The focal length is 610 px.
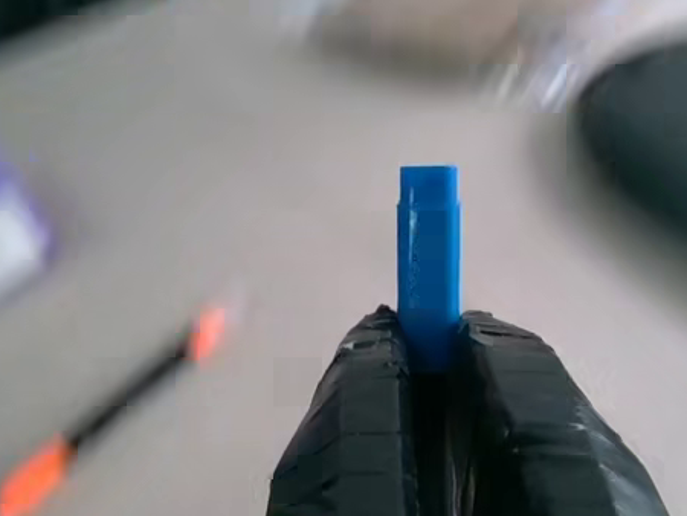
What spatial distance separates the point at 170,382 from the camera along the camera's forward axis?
27.6 cm

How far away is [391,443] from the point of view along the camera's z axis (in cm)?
6.1

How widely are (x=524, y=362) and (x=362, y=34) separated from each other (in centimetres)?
39.7

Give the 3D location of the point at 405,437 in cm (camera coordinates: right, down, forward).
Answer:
(0.6, 1.9, 6.2)

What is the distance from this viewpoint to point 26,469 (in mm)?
259

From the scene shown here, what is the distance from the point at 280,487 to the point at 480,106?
34.2cm

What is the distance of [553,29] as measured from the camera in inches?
15.66

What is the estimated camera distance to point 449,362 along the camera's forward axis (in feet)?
0.29

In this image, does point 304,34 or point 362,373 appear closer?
point 362,373

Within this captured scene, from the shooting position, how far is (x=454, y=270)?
0.299 ft

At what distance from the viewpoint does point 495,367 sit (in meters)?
0.07

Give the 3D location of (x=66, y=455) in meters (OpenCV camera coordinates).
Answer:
(-0.120, 0.086, 0.261)

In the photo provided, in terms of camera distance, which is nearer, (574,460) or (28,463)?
(574,460)

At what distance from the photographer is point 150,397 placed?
0.27 meters

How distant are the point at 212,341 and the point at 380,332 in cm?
20.9

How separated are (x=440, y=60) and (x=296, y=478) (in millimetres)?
380

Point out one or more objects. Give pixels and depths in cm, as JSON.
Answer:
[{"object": "slim blue-capped black pen", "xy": [426, 267], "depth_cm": 9.1}]

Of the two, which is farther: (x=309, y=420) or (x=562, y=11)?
(x=562, y=11)
